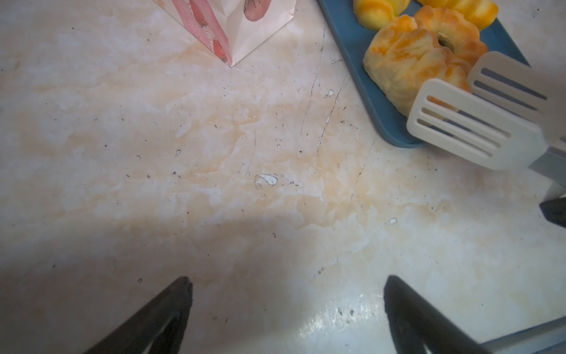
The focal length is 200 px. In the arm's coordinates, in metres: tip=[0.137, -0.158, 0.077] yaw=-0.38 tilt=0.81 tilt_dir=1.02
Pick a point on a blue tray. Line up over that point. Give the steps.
Blue tray: pixel (352, 37)
Going straight down, the gripper lands at: (270, 272)
Gap right in the image ~ 0.097 m
Gap up in the image ~ 0.246 m
Image right, in the arm's axes = (cos(yaw), sin(yaw)) = (cos(-0.38), sin(-0.38)) = (0.929, -0.371)
Image up, in the arm's axes = (-sin(yaw), cos(yaw)) = (0.371, 0.929)
Move = gap right * image right + gap up * image up = 0.097 * (0.929, -0.371) + 0.246 * (0.371, 0.929) = (0.181, 0.193) m
New position = tip + move = (0.137, -0.158) + (0.181, 0.193) = (0.318, 0.035) m
Length of the move = sqrt(0.181**2 + 0.193**2) = 0.265 m
Lined up before moving (within 0.02 m)? 0.265 >= 0.02, so no
